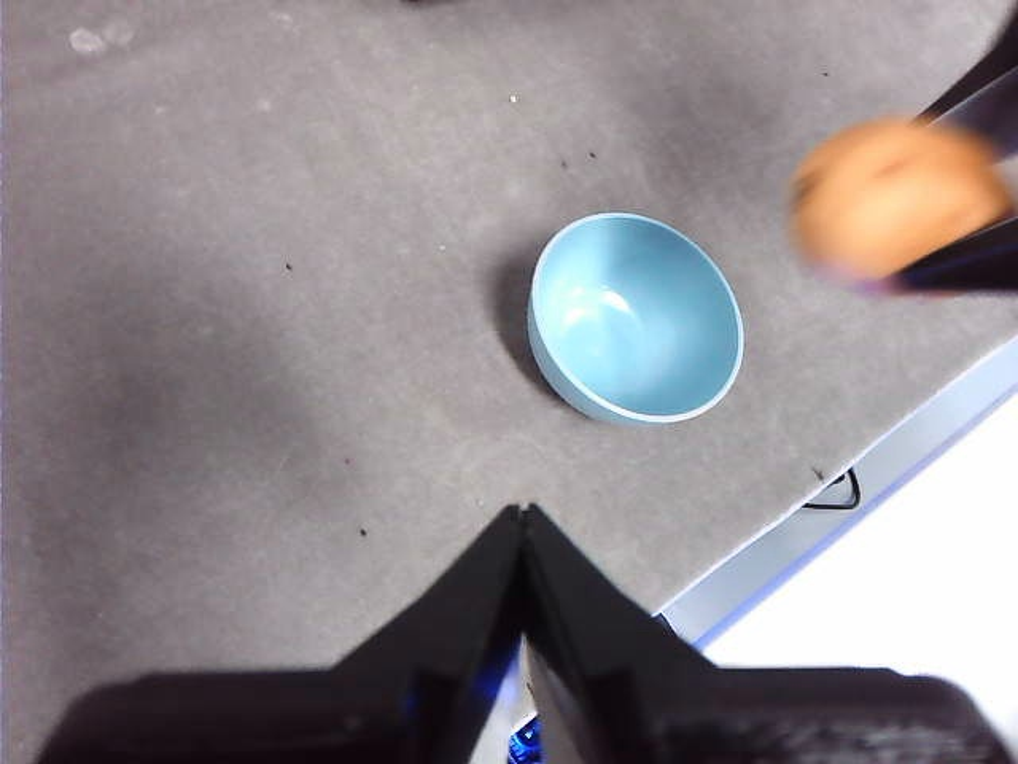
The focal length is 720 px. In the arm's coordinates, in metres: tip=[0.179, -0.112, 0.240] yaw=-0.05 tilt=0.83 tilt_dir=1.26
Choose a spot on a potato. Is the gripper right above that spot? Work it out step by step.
Potato: pixel (897, 194)
Where the gripper would land: (384, 662)
Error right in the image ≈ 0.099 m
Error up in the image ≈ 0.095 m
Image right, in the arm's axes = (cos(yaw), sin(yaw)) = (cos(-0.05), sin(-0.05)) = (0.999, -0.050)
Image up, in the arm's axes = (-sin(yaw), cos(yaw)) = (0.050, 0.999)
Move = error right × image right + error up × image up = 0.099 × (0.999, -0.050) + 0.095 × (0.050, 0.999) = (0.104, 0.090) m
New position = tip + move = (0.179, -0.112) + (0.104, 0.090) = (0.283, -0.022) m
Distance to move = √(0.104² + 0.090²) = 0.138 m
Lined up (within 0.02 m)? 0.138 ≥ 0.02, so no
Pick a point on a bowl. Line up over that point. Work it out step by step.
Bowl: pixel (637, 319)
Where the gripper would land: (384, 662)
Error right in the image ≈ 0.133 m
Error up in the image ≈ 0.189 m
Image right, in the arm's axes = (cos(yaw), sin(yaw)) = (cos(-0.05), sin(-0.05)) = (0.999, -0.050)
Image up, in the arm's axes = (-sin(yaw), cos(yaw)) = (0.050, 0.999)
Move = error right × image right + error up × image up = 0.133 × (0.999, -0.050) + 0.189 × (0.050, 0.999) = (0.142, 0.182) m
New position = tip + move = (0.179, -0.112) + (0.142, 0.182) = (0.321, 0.070) m
Distance to move = √(0.142² + 0.182²) = 0.231 m
Lined up before moving (within 0.02 m)? 0.231 ≥ 0.02, so no
